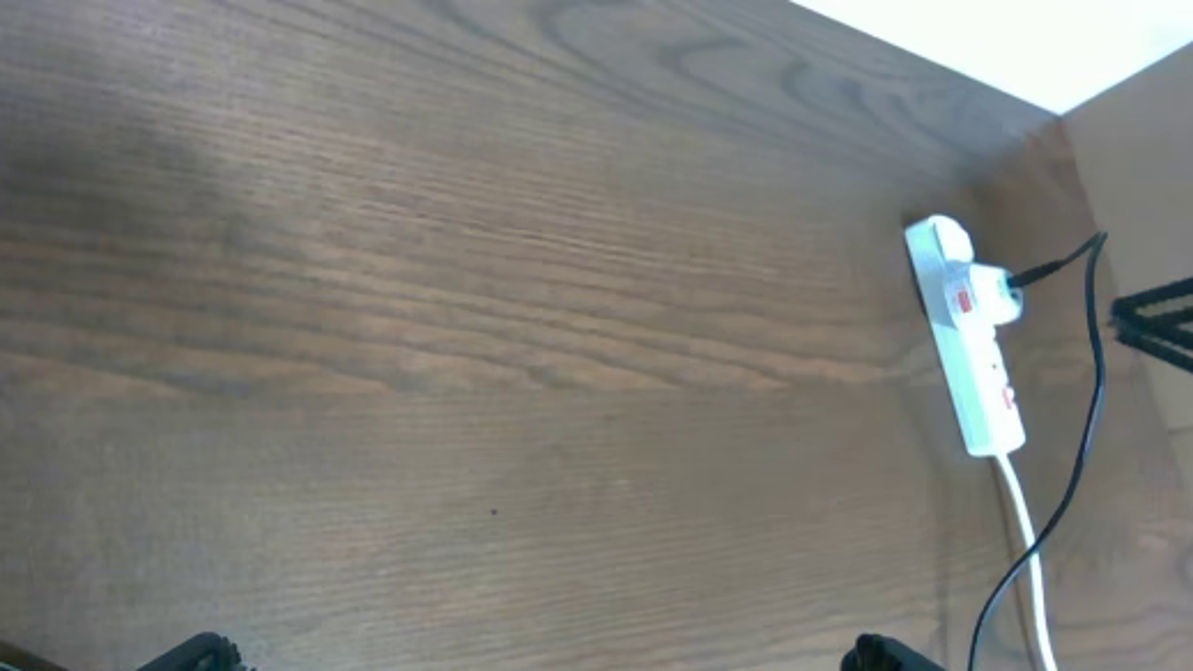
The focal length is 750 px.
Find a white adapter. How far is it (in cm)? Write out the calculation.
Pixel: (968, 297)
Edge pixels: (948, 219), (1015, 446)
Apparent size = √((1015 - 948)² + (446 - 219)²) = 237 px
True size ≈ 19.9 cm
Distance from the camera = focal length · true size / apparent size = 750 · 19.9 / 237 = 63.0 cm
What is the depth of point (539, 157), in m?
0.442
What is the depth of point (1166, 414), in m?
0.849
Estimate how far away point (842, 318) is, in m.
0.567
